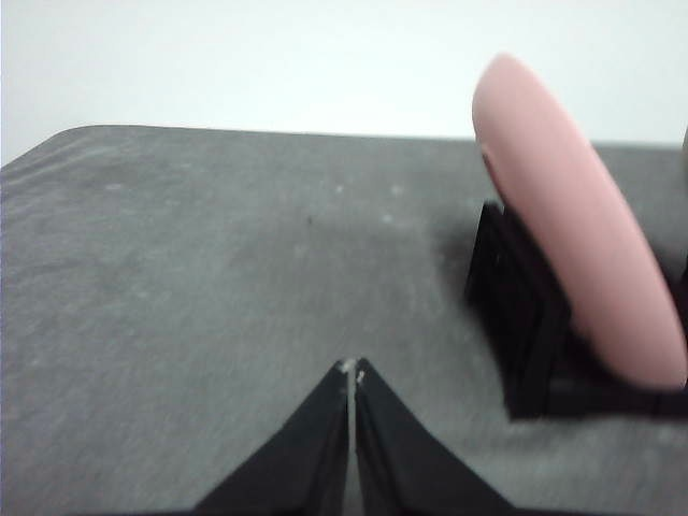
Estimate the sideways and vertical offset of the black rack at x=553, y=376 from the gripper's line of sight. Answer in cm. right: 11.0, down: 8.5
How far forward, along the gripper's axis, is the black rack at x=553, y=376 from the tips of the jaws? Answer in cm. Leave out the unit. 12.6
